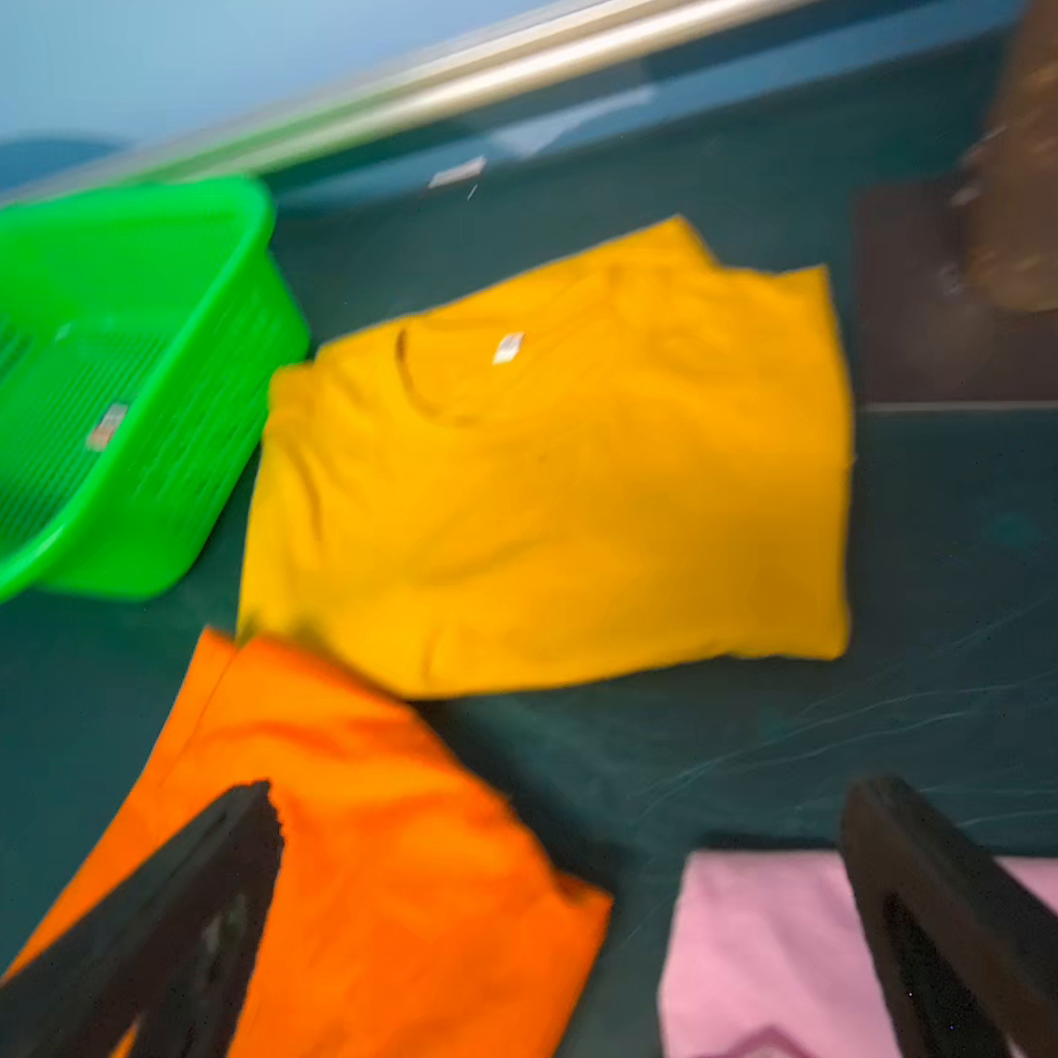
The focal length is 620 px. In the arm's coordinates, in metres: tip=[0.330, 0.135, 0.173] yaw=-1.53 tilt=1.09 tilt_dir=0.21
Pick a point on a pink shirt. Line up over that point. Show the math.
Pink shirt: pixel (766, 946)
Going straight down, the gripper lands at: (689, 903)
Offset right in the image ~ 0.025 m
Offset up in the image ~ -0.012 m
Image right, in the arm's axes = (cos(yaw), sin(yaw)) = (cos(-1.53), sin(-1.53)) = (0.041, -0.999)
Image up, in the arm's axes = (-sin(yaw), cos(yaw)) = (0.999, 0.041)
Move = offset right * image right + offset up * image up = 0.025 * (0.041, -0.999) + (-0.012) * (0.999, 0.041) = (-0.011, -0.025) m
New position = tip + move = (0.330, 0.135) + (-0.011, -0.025) = (0.319, 0.110) m
Length of the move = sqrt((-0.011)**2 + (-0.025)**2) = 0.027 m
Lined up before the move (within 0.02 m)? 0.027 >= 0.02, so no
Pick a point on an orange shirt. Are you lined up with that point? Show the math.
Orange shirt: pixel (356, 813)
Going straight down, the gripper lands at: (689, 903)
Offset right in the image ~ -0.131 m
Offset up in the image ~ 0.030 m
Image right, in the arm's axes = (cos(yaw), sin(yaw)) = (cos(-1.53), sin(-1.53)) = (0.041, -0.999)
Image up, in the arm's axes = (-sin(yaw), cos(yaw)) = (0.999, 0.041)
Move = offset right * image right + offset up * image up = -0.131 * (0.041, -0.999) + 0.030 * (0.999, 0.041) = (0.025, 0.132) m
New position = tip + move = (0.330, 0.135) + (0.025, 0.132) = (0.355, 0.267) m
Length of the move = sqrt(0.025**2 + 0.132**2) = 0.134 m
Lined up (within 0.02 m)? 0.134 >= 0.02, so no
